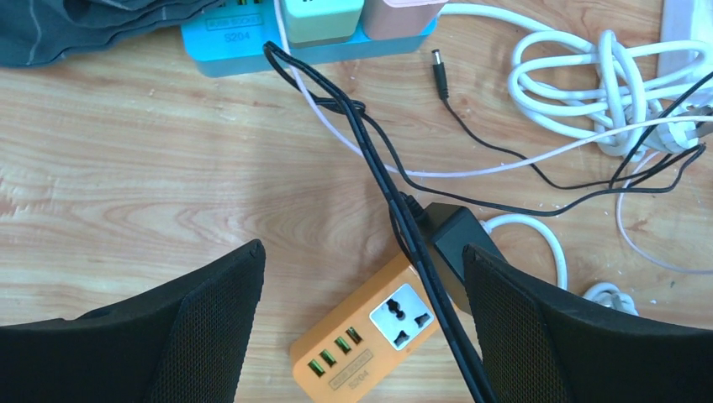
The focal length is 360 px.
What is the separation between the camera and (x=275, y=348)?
0.836 ft

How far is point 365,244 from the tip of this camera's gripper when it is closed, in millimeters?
117

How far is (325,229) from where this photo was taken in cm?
26.0

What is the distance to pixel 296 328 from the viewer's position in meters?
0.257

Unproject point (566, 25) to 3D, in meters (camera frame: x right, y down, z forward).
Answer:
(0.167, -0.148, 0.295)

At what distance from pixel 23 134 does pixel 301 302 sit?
20.2cm

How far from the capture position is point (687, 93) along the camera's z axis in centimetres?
25.7

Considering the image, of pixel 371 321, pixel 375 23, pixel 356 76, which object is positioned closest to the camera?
pixel 375 23

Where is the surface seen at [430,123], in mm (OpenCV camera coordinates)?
(51, -61, 273)

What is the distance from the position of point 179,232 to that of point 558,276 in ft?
0.959

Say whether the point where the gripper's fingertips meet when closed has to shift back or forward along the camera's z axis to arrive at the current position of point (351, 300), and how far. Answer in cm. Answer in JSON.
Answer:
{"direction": "forward", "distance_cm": 9.9}

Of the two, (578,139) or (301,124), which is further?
(578,139)

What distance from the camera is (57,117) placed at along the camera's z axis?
0.222 meters

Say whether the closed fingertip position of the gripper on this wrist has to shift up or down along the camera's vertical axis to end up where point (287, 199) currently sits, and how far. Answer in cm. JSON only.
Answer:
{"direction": "up", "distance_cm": 2.3}

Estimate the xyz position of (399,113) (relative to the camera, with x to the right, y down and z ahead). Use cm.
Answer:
(2.7, -6.8, 26.8)

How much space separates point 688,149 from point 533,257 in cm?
14.0

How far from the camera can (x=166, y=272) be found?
0.781 feet

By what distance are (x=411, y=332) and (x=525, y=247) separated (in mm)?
123

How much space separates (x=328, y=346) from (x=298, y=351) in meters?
0.022

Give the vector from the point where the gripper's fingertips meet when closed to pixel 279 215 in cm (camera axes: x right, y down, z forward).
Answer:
(-5.7, -1.1, 10.3)

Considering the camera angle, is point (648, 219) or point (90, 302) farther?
point (648, 219)

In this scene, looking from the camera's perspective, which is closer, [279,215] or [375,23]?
[375,23]

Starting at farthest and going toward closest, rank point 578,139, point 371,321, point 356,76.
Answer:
point 578,139, point 356,76, point 371,321

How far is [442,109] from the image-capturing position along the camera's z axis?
27.5 cm

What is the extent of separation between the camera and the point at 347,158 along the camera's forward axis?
0.261 m

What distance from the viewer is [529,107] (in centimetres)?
24.8

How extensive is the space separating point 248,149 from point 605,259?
0.306 m
